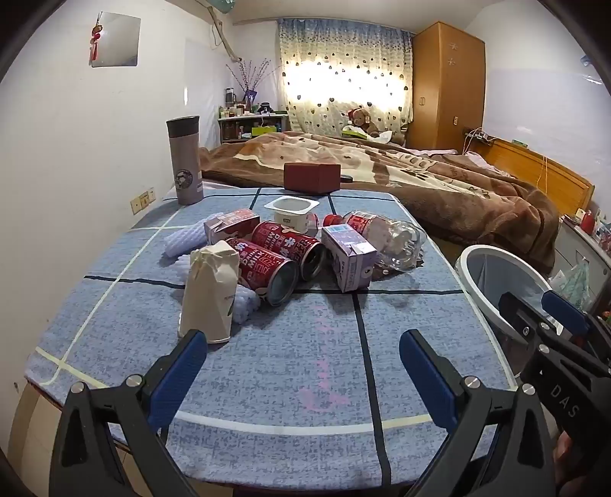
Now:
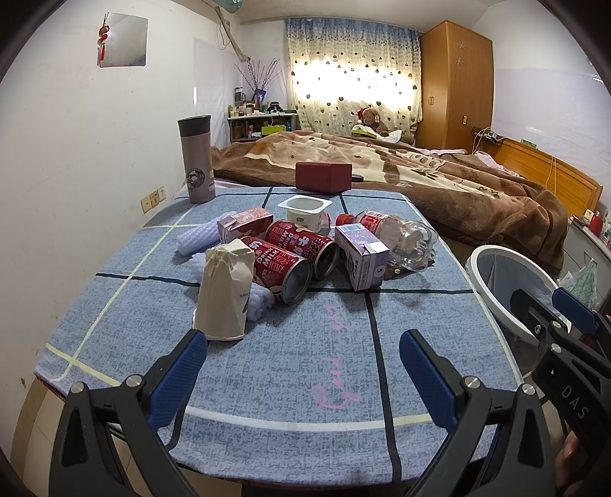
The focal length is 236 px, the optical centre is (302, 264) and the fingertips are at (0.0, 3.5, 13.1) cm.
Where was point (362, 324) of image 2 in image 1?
[349, 326]
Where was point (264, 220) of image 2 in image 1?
[251, 221]
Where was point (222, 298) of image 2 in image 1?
[206, 301]
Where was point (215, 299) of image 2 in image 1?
[199, 302]
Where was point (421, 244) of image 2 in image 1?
[409, 244]
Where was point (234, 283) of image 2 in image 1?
[218, 285]
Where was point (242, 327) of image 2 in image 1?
[227, 329]
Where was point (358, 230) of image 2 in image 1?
[345, 230]
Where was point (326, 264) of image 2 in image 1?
[313, 265]
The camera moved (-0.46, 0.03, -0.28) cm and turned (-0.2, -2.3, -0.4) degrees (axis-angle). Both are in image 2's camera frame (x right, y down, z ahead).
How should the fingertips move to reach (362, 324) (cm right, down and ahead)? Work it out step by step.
Match in image 1: (349, 326)
Lens distortion: small
Corrected for the turn = (349, 326) rotated by (0.2, 2.3, 0.4) degrees = (358, 326)
Parallax in x = 358 - 362 = -4 px, too small to triangulate
Estimated depth ≈ 22.4 cm
Right of the camera ≈ 6.0 cm
Down from the camera ≈ 6.0 cm
From the fingertips = (right, down, depth) - fingertips = (6.0, 6.0, 22.4) - (0.0, 3.5, 13.1) = (6.0, 2.5, 9.3) cm
Would the fingertips close on that exact spot? no
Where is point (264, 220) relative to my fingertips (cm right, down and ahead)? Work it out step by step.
Match in image 1: (251, 221)
Lens distortion: small
Corrected for the turn = (251, 221) rotated by (0.2, 2.3, 0.4) degrees = (261, 220)
Parallax in x = 261 - 264 = -3 px, too small to triangulate
Estimated depth ≈ 30.8 cm
Right of the camera = (x - centre x) * depth / focal length = (264 - 302) * 30.8 / 236 = -5.0 cm
Down from the camera = (y - centre y) * depth / focal length = (220 - 264) * 30.8 / 236 = -5.7 cm
From the fingertips = (right, down, depth) - fingertips = (-5.0, -5.7, 30.8) - (0.0, 3.5, 13.1) = (-5.0, -9.2, 17.7) cm
Would the fingertips close on that exact spot? no
